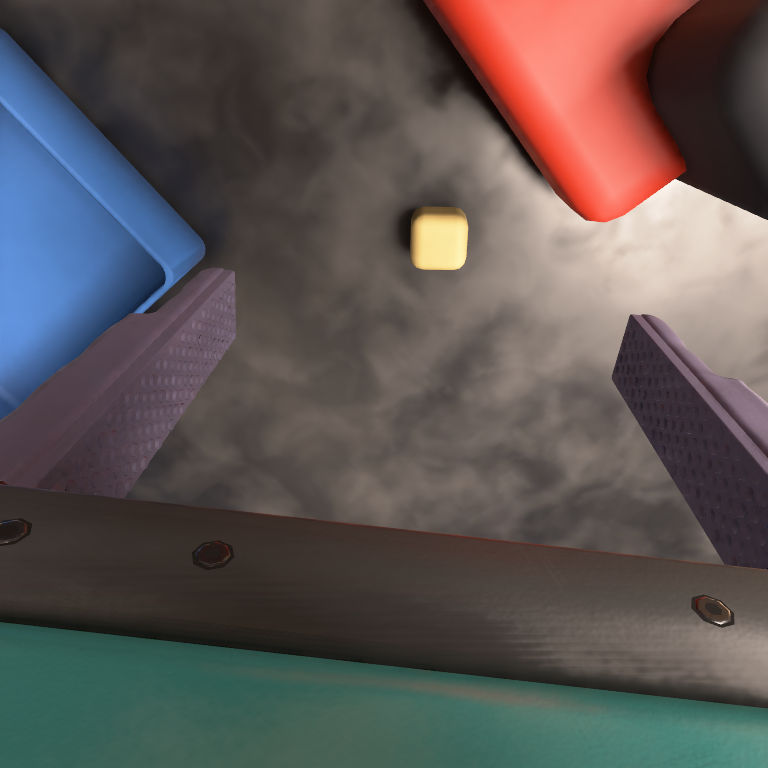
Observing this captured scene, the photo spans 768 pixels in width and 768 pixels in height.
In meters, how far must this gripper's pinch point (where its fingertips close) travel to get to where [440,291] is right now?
0.113

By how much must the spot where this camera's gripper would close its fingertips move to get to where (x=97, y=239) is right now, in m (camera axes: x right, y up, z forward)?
(-0.158, 0.053, 0.103)

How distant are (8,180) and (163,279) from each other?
8.4cm

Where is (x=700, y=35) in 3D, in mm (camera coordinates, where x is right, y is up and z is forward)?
(90, 99, 177)

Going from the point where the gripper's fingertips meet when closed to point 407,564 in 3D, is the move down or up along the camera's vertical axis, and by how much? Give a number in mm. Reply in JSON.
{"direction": "down", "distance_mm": 41}

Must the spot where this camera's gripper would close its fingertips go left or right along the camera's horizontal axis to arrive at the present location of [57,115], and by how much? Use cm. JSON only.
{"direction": "left", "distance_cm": 15.3}

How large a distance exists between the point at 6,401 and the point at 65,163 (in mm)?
169

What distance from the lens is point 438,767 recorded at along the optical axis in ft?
0.171

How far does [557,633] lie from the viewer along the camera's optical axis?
67mm

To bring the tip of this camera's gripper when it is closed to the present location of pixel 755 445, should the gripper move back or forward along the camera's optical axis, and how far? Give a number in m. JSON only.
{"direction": "back", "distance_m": 0.076}

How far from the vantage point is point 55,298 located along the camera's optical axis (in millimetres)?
325

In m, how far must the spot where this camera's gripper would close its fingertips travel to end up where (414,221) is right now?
0.089

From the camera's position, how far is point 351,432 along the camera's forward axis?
0.357m

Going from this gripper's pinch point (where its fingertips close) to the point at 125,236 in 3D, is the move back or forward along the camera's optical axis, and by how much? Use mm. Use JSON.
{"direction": "forward", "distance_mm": 101}

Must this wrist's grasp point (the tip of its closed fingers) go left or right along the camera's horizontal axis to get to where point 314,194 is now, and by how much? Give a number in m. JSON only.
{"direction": "left", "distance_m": 0.048}

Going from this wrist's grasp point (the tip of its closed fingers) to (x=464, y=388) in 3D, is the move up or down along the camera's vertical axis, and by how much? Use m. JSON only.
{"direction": "down", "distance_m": 0.022}

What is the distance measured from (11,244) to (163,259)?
0.352 feet

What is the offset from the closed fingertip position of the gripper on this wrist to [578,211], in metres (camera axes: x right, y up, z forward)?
(0.062, 0.048, 0.037)

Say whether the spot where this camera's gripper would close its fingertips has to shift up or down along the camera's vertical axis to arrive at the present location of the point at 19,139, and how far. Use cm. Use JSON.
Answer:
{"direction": "up", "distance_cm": 9.5}

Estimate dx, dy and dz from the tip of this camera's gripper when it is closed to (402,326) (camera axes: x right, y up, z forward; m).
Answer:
(-0.005, 0.011, 0.119)
